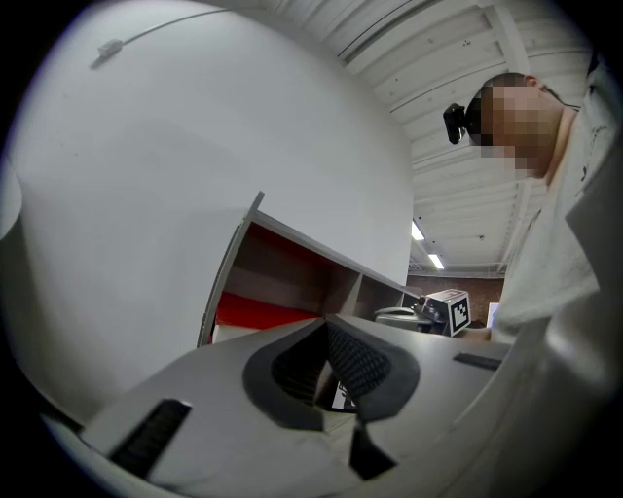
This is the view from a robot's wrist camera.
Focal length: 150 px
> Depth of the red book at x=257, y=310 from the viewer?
I'd say 26cm.
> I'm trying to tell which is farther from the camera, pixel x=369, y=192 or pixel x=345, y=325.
Pixel x=369, y=192, I'd say.
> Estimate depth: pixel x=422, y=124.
It's 101cm away.
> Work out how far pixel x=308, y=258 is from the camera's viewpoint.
I'd say 41cm.
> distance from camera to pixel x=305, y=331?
That's 8cm.
